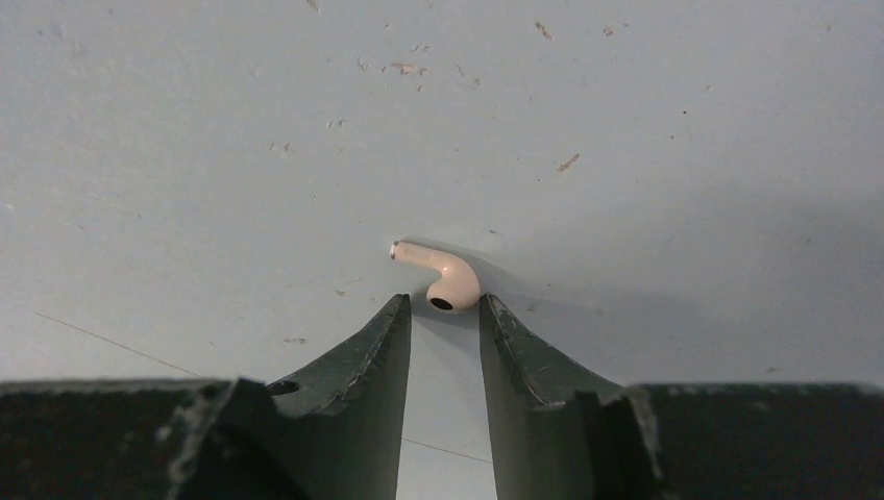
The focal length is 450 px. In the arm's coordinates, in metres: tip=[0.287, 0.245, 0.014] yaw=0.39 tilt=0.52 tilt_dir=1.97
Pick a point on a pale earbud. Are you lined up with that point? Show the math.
Pale earbud: at (443, 279)
Where the gripper would land: (444, 303)
Error right in the picture ≈ 0.000 m
Error up in the picture ≈ 0.010 m
Picture right, in the arm's axes = (cos(yaw), sin(yaw)) = (cos(0.39), sin(0.39)) = (0.925, 0.380)
Picture up, in the arm's axes = (-sin(yaw), cos(yaw)) = (-0.380, 0.925)
Move = error right · picture right + error up · picture up = 0.000 · (0.925, 0.380) + 0.010 · (-0.380, 0.925) = (-0.004, 0.009) m
Target = tip + move = (0.287, 0.245) + (-0.004, 0.009) = (0.283, 0.254) m
Length of the move = √((-0.004)² + 0.009²) = 0.010 m
Lined up (within 0.02 m)? 0.010 < 0.02, so yes
